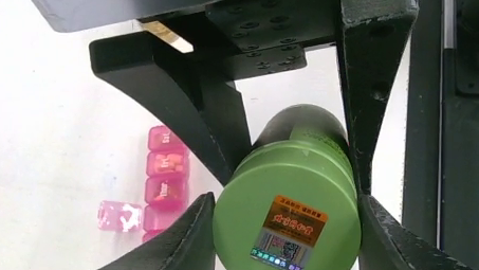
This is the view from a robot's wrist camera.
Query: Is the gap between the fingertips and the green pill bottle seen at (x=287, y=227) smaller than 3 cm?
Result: yes
